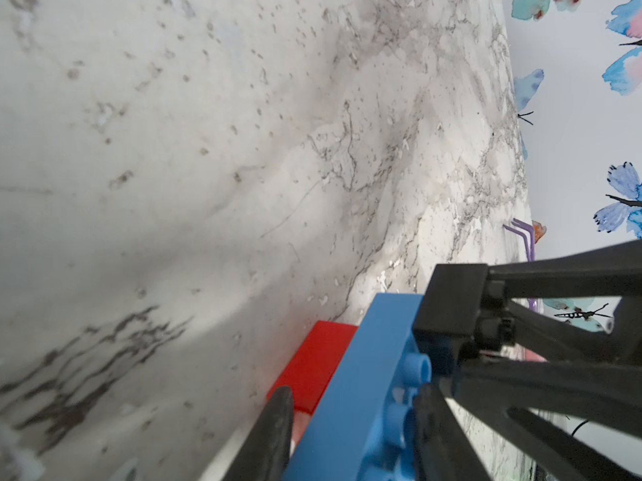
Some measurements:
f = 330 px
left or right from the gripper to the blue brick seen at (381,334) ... Right.
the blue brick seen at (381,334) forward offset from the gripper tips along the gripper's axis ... 12 mm.
